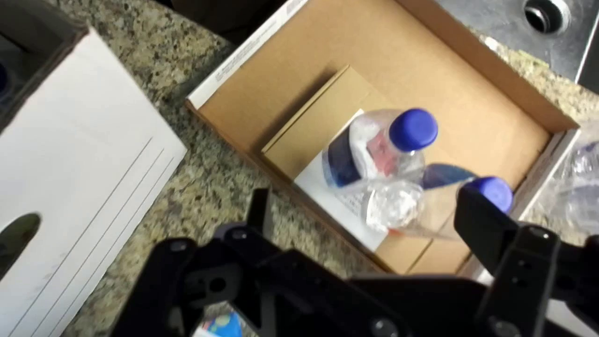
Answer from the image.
Could you estimate how far the metal sink located at (505,18) is from the camera?
(1) 696 millimetres (2) 416 millimetres
Answer: 1
what depth is the spot at pixel (92,19) at
(1) 264 millimetres (2) 430 millimetres
Answer: 2
I'd like the distance from the camera to the spot at pixel (115,70).
(1) 394 millimetres (2) 206 millimetres
Answer: 2
How far is the metal sink located at (505,18) to the spot at pixel (349,77)?
(1) 477 millimetres (2) 140 millimetres (3) 881 millimetres (4) 258 millimetres
Answer: 1
distance camera the spot at pixel (504,47)
(1) 504 millimetres (2) 325 millimetres (3) 210 millimetres (4) 135 millimetres
Answer: 1
distance camera the spot at pixel (156,69)
(1) 809 millimetres (2) 432 millimetres (3) 1516 millimetres (4) 230 millimetres
Answer: 2
Next, the distance between the spot at pixel (504,47) and the spot at pixel (354,14).
(1) 230 millimetres (2) 114 millimetres
Answer: 1
Compute the norm of the vector from the spot at pixel (115,70) to the spot at pixel (92,19).
(1) 298 millimetres (2) 454 millimetres
Answer: 1
